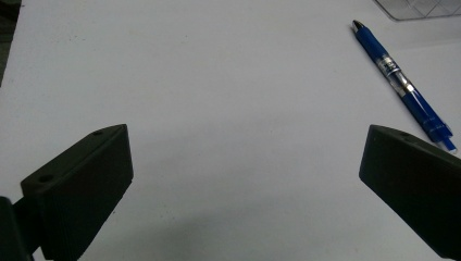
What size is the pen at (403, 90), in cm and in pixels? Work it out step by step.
Actual span ≈ 14.2 cm
Edges: (353, 28), (453, 151)
Span in the image = sqrt((453 - 353)^2 + (151 - 28)^2) = 159 px
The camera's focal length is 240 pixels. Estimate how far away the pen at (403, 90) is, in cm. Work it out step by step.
Distance from the camera = focal length * actual span / span in the image = 240 * 14.2 / 159 = 21.4 cm
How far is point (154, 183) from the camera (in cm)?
13.9
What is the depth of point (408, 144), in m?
0.072
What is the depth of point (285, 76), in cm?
19.6
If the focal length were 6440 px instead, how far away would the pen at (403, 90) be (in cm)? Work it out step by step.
Distance from the camera = focal length * actual span / span in the image = 6440 * 14.2 / 159 = 575.1 cm
